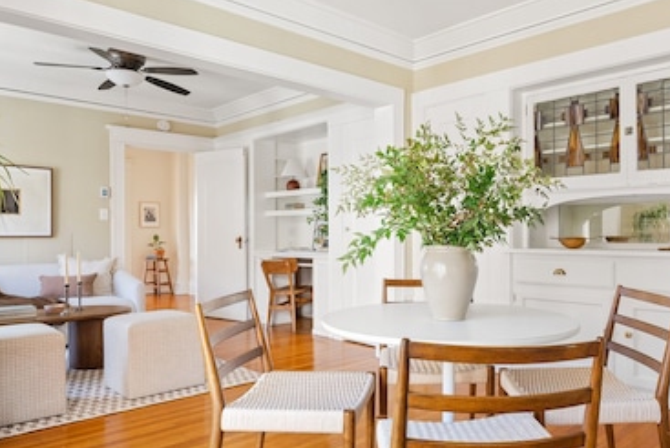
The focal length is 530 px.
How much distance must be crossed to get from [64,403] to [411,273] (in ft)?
8.31

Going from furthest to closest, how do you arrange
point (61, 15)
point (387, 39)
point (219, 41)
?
1. point (387, 39)
2. point (219, 41)
3. point (61, 15)

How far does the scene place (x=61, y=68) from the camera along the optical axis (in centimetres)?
554

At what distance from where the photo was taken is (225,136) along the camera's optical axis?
7.14 metres

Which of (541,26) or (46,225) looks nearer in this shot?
(541,26)

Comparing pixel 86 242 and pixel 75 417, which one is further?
pixel 86 242

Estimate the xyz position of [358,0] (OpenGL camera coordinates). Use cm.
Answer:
(19, 154, -374)

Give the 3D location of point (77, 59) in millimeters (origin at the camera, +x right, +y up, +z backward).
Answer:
(-2270, 1486, -5320)

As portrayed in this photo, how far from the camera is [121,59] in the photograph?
4656 millimetres

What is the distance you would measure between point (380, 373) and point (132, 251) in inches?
330

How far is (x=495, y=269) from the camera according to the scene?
391 cm

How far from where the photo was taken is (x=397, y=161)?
1.85 meters

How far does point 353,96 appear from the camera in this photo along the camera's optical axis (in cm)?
413

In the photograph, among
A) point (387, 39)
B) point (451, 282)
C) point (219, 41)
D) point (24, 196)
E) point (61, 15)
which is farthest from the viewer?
point (24, 196)

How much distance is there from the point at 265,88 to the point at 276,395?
4793 millimetres

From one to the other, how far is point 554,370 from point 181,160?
900 cm

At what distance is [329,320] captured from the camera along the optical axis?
1.99m

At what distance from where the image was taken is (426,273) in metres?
1.94

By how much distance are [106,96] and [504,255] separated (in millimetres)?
4857

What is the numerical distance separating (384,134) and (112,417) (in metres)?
2.80

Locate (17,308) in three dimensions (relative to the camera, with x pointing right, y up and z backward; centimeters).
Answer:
(-215, -59, -410)

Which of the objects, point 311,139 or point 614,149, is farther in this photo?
point 311,139

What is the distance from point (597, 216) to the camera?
372 centimetres
